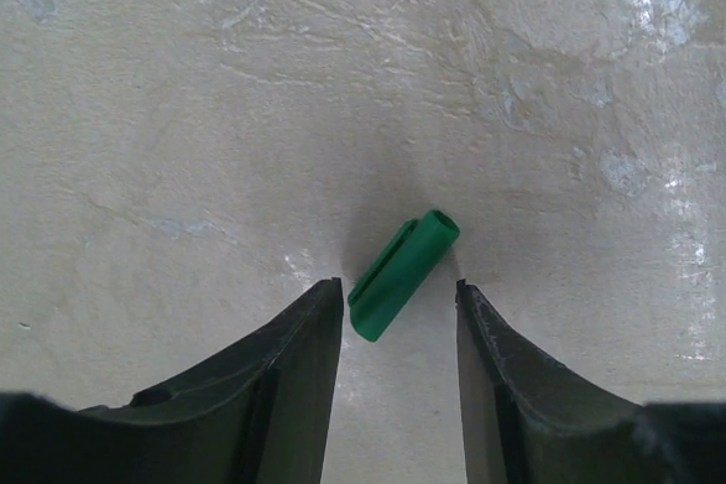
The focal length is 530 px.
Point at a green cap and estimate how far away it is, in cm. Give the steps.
Location: (414, 250)
Edge pixels: (354, 327), (443, 214)
Span in the image = √((443 − 354)² + (327 − 214)²) = 144 px
Real span ≈ 4.3 cm
Depth = focal length × real span ÷ span in the image = 530 × 4.3 ÷ 144 = 15.8 cm
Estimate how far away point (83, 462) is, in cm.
4.1
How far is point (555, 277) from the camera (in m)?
0.155
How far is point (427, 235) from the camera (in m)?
0.148
